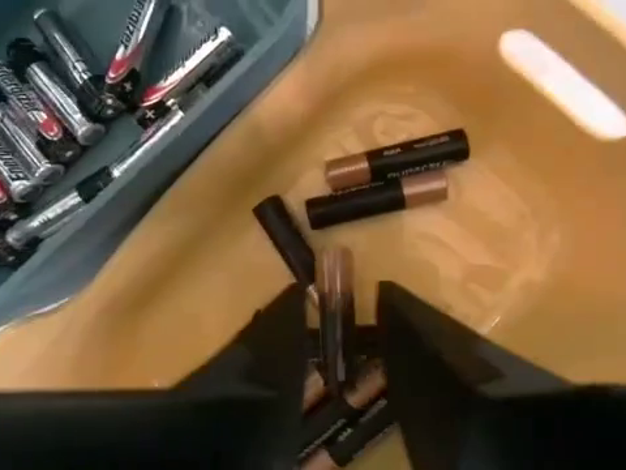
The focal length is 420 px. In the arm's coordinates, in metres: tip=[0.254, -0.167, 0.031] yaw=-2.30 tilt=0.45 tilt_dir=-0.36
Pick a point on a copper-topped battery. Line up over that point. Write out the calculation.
Copper-topped battery: pixel (334, 307)
Spot straight below the gripper: (348, 297)
Gap right in the image ≈ -0.004 m
Gap up in the image ≈ -0.003 m
Image right, in the arm's axes = (cos(yaw), sin(yaw)) = (cos(-2.30), sin(-2.30)) = (-0.666, -0.746)
Image up, in the arm's axes = (-sin(yaw), cos(yaw)) = (0.746, -0.666)
Move = gap right · image right + gap up · image up = -0.004 · (-0.666, -0.746) + (-0.003) · (0.746, -0.666) = (0.000, 0.005) m
Target = tip + move = (0.254, -0.167) + (0.000, 0.005) = (0.254, -0.162) m
Length of the move = √(0.000² + 0.005²) = 0.005 m
Lined up before the move (within 0.02 m)? 0.005 < 0.02, so yes
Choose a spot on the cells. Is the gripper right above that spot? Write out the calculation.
Cells: pixel (389, 170)
Spot straight below the gripper: (348, 297)
Gap right in the image ≈ 0.013 m
Gap up in the image ≈ 0.038 m
Image right, in the arm's axes = (cos(yaw), sin(yaw)) = (cos(-2.30), sin(-2.30)) = (-0.666, -0.746)
Image up, in the arm's axes = (-sin(yaw), cos(yaw)) = (0.746, -0.666)
Move = gap right · image right + gap up · image up = 0.013 · (-0.666, -0.746) + 0.038 · (0.746, -0.666) = (0.020, -0.035) m
Target = tip + move = (0.254, -0.167) + (0.020, -0.035) = (0.274, -0.202) m
Length of the move = √(0.020² + (-0.035)²) = 0.040 m
Lined up (within 0.02 m)? 0.040 ≥ 0.02, so no
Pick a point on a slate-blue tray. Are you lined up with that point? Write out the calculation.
Slate-blue tray: pixel (82, 261)
Spot straight below the gripper: (348, 297)
Gap right in the image ≈ -0.062 m
Gap up in the image ≈ 0.011 m
Image right, in the arm's axes = (cos(yaw), sin(yaw)) = (cos(-2.30), sin(-2.30)) = (-0.666, -0.746)
Image up, in the arm's axes = (-sin(yaw), cos(yaw)) = (0.746, -0.666)
Move = gap right · image right + gap up · image up = -0.062 · (-0.666, -0.746) + 0.011 · (0.746, -0.666) = (0.049, 0.039) m
Target = tip + move = (0.254, -0.167) + (0.049, 0.039) = (0.303, -0.128) m
Length of the move = √(0.049² + 0.039²) = 0.063 m
Lined up (within 0.02 m)? 0.063 ≥ 0.02, so no
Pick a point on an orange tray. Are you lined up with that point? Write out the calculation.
Orange tray: pixel (565, 248)
Spot straight below the gripper: (348, 297)
Gap right in the image ≈ 0.063 m
Gap up in the image ≈ 0.015 m
Image right, in the arm's axes = (cos(yaw), sin(yaw)) = (cos(-2.30), sin(-2.30)) = (-0.666, -0.746)
Image up, in the arm's axes = (-sin(yaw), cos(yaw)) = (0.746, -0.666)
Move = gap right · image right + gap up · image up = 0.063 · (-0.666, -0.746) + 0.015 · (0.746, -0.666) = (-0.031, -0.057) m
Target = tip + move = (0.254, -0.167) + (-0.031, -0.057) = (0.223, -0.224) m
Length of the move = √((-0.031)² + (-0.057)²) = 0.065 m
Lined up (within 0.02 m)? 0.065 ≥ 0.02, so no
